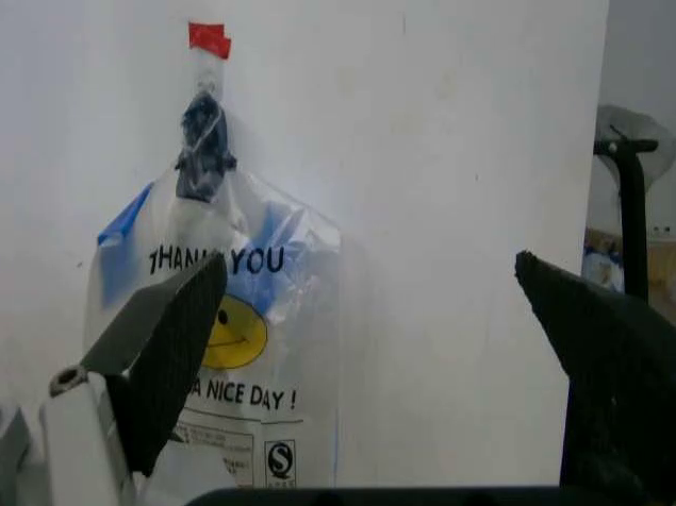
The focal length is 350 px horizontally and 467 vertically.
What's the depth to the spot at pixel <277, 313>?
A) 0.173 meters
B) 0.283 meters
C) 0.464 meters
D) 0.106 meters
C
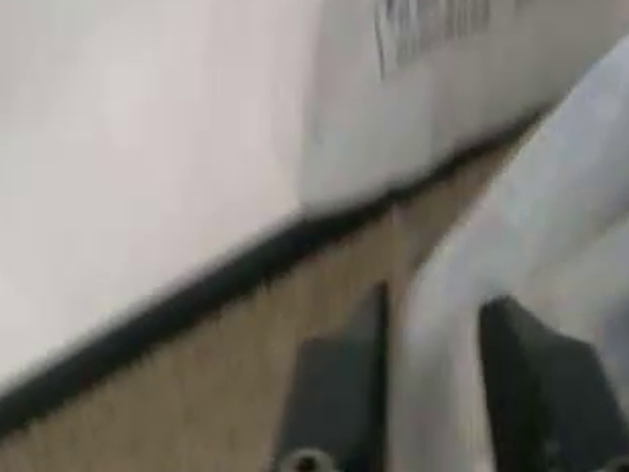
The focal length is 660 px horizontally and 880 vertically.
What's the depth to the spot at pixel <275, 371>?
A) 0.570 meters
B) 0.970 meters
A
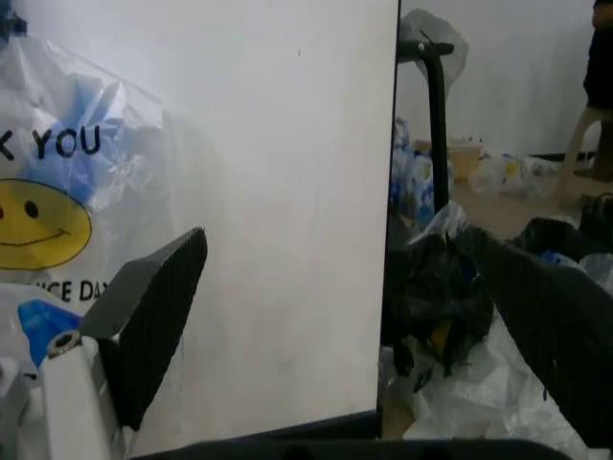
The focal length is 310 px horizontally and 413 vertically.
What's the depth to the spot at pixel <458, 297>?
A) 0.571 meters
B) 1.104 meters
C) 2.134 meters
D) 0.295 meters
A
